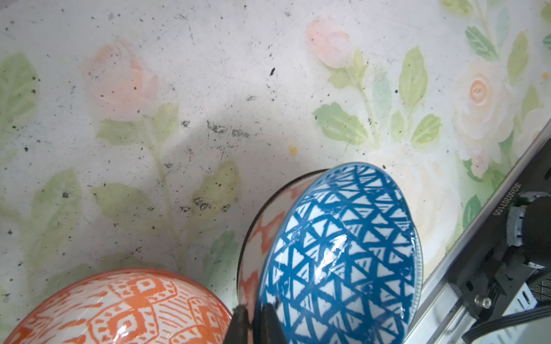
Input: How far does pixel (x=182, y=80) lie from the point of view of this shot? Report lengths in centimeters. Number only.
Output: 17
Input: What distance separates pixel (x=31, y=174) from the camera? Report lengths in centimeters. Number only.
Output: 14
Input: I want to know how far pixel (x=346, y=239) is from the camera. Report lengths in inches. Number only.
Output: 7
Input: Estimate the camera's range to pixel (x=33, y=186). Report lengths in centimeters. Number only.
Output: 14
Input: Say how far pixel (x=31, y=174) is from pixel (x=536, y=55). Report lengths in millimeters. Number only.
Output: 467
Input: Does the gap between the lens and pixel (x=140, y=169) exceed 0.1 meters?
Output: Yes.
